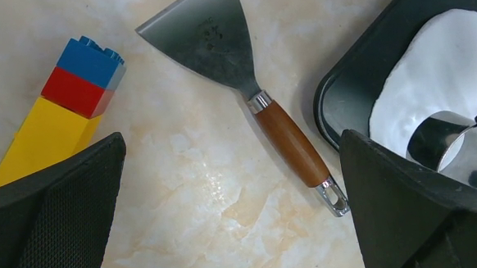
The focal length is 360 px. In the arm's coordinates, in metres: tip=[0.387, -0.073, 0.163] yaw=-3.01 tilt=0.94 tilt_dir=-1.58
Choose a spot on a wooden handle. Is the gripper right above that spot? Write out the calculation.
Wooden handle: pixel (293, 144)
Spot straight below the gripper: (199, 127)
Error right in the picture ≈ 0.073 m
Error up in the picture ≈ -0.014 m
Picture right, in the arm's axes = (cos(yaw), sin(yaw)) = (cos(-3.01), sin(-3.01)) = (-0.991, -0.131)
Picture up, in the arm's axes = (-sin(yaw), cos(yaw)) = (0.131, -0.991)
Move = error right × picture right + error up × picture up = 0.073 × (-0.991, -0.131) + (-0.014) × (0.131, -0.991) = (-0.074, 0.004) m
Goal = tip + move = (0.387, -0.073) + (-0.074, 0.004) = (0.313, -0.069) m
Distance to move = √((-0.074)² + 0.004²) = 0.074 m
Lined up (within 0.02 m)? 0.074 ≥ 0.02, so no
